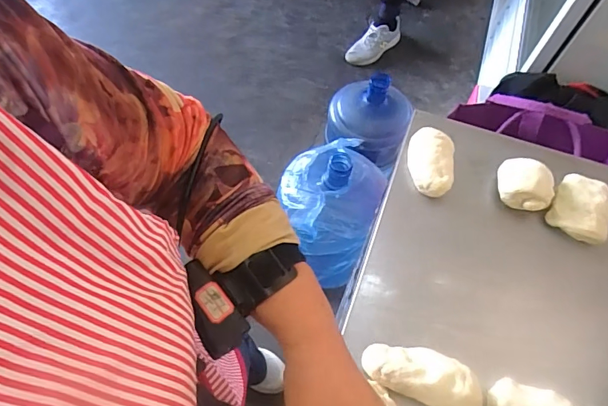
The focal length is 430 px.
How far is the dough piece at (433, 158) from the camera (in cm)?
58.6
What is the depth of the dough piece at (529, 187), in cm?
55.3
